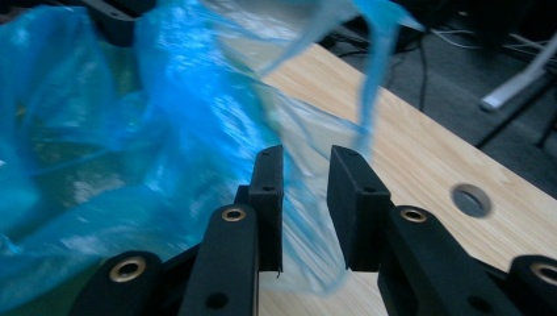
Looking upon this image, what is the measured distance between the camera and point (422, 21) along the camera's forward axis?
1.600 meters

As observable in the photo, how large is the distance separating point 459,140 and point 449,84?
124.6cm

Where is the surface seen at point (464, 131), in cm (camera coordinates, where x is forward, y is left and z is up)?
(125.5, -82.5, 11.8)

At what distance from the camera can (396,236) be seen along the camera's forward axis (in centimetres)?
6.6

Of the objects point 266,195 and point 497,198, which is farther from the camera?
point 497,198

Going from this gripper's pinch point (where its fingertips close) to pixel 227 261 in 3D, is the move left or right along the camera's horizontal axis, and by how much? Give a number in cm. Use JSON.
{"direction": "left", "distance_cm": 1.9}

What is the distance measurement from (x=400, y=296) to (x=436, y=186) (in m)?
0.356

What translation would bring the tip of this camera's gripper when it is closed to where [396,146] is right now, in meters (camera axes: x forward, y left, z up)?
(0.299, -0.162, 0.022)

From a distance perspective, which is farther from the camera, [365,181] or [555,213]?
[555,213]

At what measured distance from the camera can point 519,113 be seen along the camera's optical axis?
2.997 feet

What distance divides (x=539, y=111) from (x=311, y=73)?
143.2 cm

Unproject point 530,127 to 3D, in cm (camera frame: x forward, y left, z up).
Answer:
(127.3, -113.3, 13.7)

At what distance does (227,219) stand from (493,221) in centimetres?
39.3

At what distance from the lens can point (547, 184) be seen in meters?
1.087

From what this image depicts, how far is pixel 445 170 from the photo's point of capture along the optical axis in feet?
1.275

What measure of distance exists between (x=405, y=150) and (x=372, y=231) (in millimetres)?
368

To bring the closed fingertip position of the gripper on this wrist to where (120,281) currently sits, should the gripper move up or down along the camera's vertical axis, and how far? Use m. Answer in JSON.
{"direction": "down", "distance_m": 0.017}

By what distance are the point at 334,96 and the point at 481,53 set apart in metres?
1.644

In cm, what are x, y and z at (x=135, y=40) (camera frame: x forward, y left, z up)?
(18.4, 9.2, 7.6)

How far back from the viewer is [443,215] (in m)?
0.348

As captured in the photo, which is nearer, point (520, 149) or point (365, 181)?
point (365, 181)

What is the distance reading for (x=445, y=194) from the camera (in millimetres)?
366

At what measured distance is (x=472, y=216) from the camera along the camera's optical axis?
348 millimetres

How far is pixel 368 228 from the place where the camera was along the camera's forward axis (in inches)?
2.97

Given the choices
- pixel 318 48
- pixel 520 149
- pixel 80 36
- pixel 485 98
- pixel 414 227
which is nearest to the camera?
pixel 414 227

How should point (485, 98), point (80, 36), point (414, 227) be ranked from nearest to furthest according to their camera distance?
point (414, 227) → point (80, 36) → point (485, 98)

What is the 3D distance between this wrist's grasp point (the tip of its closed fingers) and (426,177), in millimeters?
330
